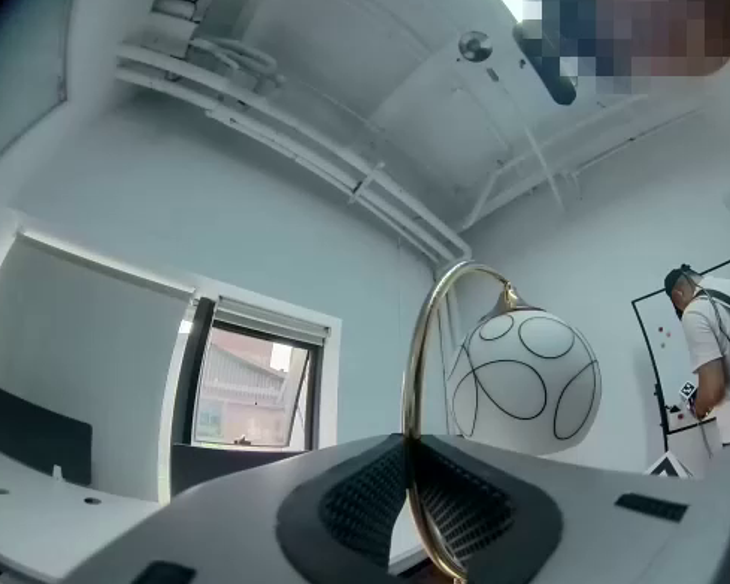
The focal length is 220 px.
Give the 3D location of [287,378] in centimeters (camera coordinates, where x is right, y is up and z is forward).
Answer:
(-50.6, -53.3, 135.7)

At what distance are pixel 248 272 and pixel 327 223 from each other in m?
0.73

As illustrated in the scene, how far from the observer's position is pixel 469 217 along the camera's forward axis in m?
2.05

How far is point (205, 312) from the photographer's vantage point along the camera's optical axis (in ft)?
3.84

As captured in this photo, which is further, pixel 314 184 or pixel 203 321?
pixel 314 184

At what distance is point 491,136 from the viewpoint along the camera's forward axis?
177.1cm

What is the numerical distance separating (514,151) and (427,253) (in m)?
1.40

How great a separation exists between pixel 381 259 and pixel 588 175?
2290 mm

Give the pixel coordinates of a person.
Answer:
[715, 356]

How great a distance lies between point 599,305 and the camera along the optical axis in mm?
1182

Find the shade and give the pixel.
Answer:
[524, 383]

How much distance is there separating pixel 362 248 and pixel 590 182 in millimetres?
2327

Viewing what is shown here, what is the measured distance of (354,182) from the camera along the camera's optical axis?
1635 millimetres

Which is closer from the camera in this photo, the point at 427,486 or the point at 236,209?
the point at 427,486

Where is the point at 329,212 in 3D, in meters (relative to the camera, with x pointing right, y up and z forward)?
(-0.281, 0.608, 1.744)

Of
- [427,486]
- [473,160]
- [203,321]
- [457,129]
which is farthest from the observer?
[473,160]

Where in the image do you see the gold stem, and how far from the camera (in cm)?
(412, 439), 9.0 cm

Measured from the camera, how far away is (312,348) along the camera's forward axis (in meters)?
1.48

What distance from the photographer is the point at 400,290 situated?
1886 millimetres

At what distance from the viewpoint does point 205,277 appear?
1.03 meters
